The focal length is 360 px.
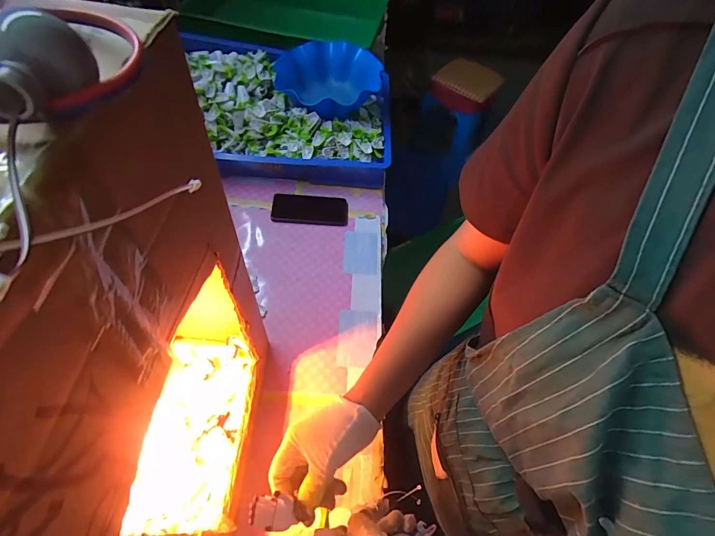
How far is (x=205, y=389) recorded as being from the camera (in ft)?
1.826

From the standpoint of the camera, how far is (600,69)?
7.51 inches

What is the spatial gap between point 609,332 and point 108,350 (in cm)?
26.4

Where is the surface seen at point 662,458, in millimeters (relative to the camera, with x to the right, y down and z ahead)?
(155, 97, 184)

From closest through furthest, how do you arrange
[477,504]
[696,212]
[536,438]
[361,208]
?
[696,212]
[536,438]
[477,504]
[361,208]

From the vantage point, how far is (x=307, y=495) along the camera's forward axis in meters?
0.342

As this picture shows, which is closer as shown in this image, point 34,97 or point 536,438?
point 34,97

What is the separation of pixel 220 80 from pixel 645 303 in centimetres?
85.6

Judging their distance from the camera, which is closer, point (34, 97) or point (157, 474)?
point (34, 97)

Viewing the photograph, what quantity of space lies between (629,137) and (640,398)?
13.7 centimetres

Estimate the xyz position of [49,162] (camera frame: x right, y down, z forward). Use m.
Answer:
(-0.119, -0.041, 0.139)

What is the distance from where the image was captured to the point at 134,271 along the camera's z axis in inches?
7.88

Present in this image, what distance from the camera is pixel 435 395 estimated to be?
0.480m

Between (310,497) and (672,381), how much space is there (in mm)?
304

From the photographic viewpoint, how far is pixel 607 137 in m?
0.195

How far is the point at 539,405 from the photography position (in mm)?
243

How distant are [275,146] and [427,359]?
60.0cm

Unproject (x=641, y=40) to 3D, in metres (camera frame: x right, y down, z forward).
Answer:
(0.138, -0.110, 0.174)

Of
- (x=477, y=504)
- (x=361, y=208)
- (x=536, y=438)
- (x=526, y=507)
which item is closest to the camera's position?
(x=536, y=438)

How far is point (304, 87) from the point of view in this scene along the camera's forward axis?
2.833ft

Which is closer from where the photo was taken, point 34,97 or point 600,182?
point 34,97

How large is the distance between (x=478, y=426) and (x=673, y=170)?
278mm

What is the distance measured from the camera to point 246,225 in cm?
76.0
